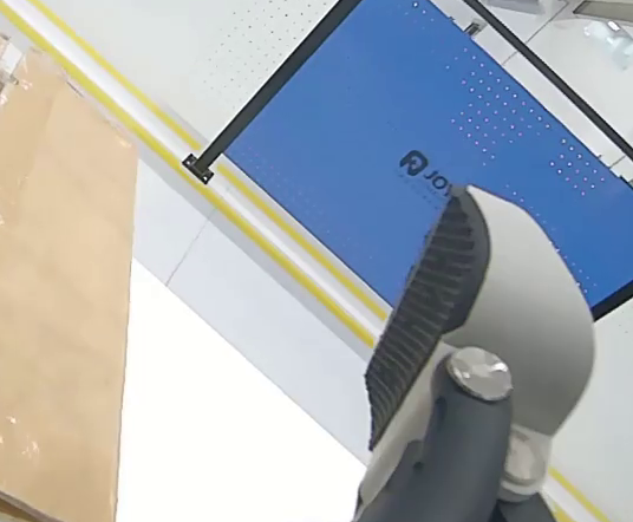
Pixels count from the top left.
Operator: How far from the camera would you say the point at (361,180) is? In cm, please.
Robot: 235.1
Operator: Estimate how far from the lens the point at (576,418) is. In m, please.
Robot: 2.700
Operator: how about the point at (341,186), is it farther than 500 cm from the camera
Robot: No
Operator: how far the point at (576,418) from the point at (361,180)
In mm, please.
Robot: 1307
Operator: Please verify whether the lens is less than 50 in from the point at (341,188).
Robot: No
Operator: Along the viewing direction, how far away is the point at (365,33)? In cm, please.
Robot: 209.6
